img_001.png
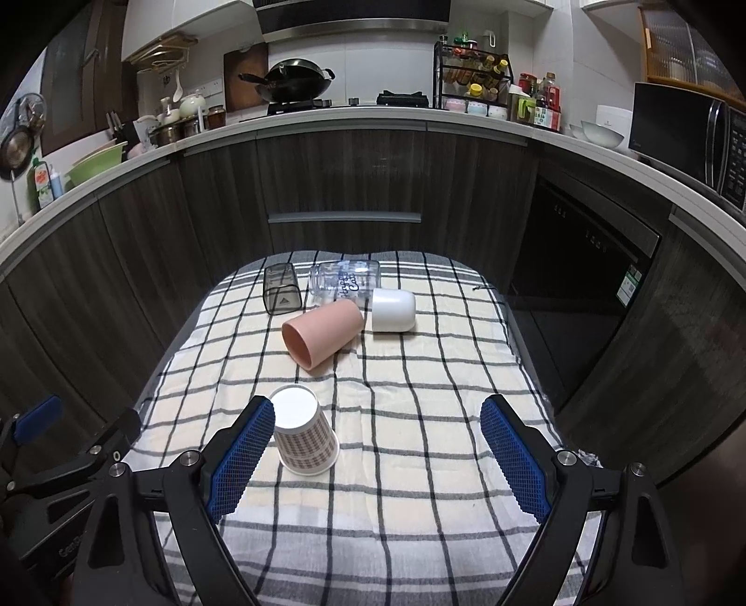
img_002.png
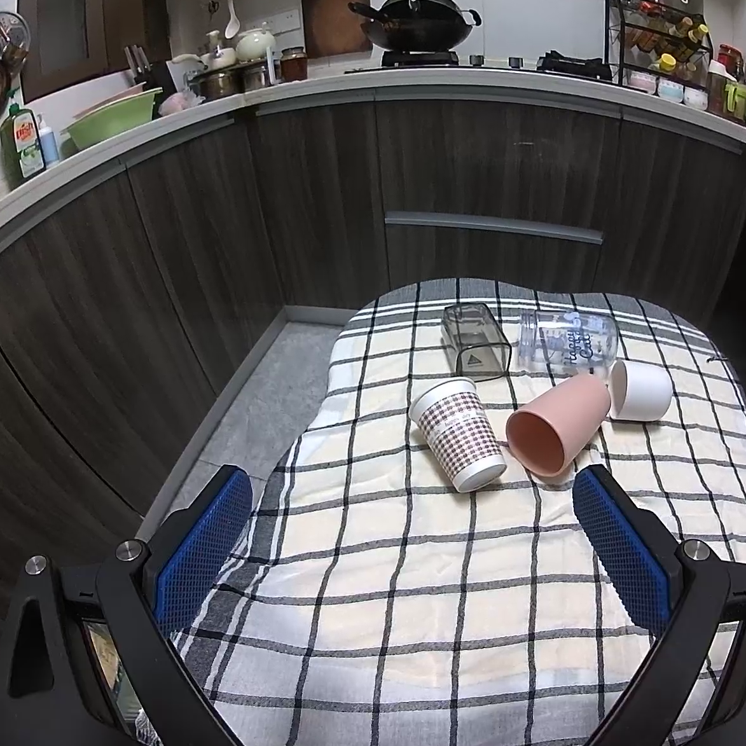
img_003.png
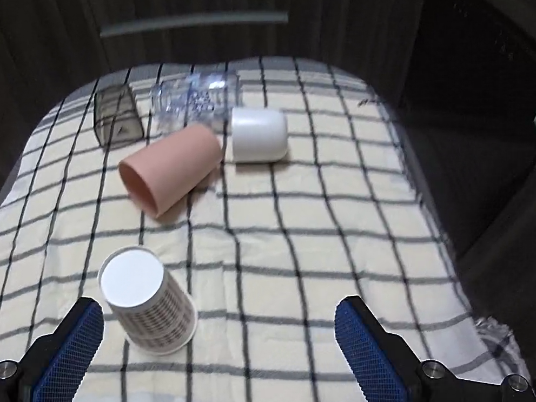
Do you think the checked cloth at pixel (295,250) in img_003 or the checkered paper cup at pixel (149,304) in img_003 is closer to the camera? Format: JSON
{"answer": "checkered paper cup"}

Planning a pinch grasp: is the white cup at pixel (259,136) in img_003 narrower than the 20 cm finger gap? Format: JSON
{"answer": true}

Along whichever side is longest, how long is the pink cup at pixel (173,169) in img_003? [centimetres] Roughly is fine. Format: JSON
{"answer_cm": 12}

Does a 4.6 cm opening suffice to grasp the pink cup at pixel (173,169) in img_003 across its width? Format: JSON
{"answer": false}

